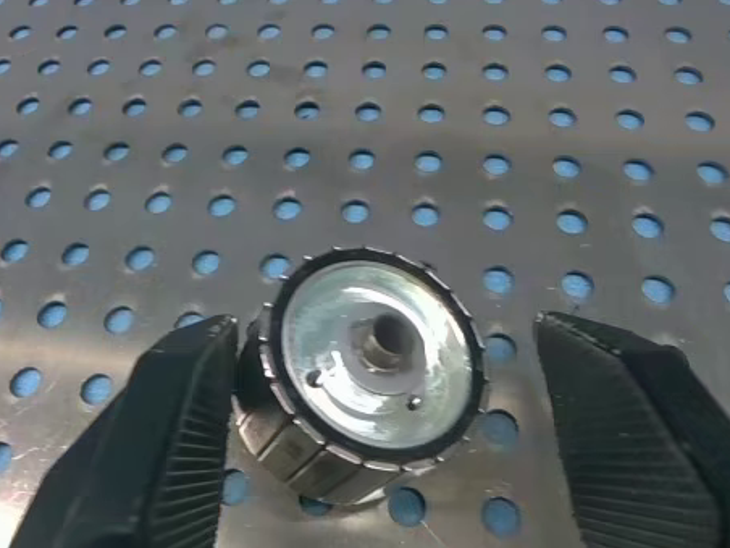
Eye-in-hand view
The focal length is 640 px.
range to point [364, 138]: 7 inches
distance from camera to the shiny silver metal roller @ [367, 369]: 4 inches
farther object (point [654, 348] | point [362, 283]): Point [362, 283]
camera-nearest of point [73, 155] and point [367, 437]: Point [367, 437]
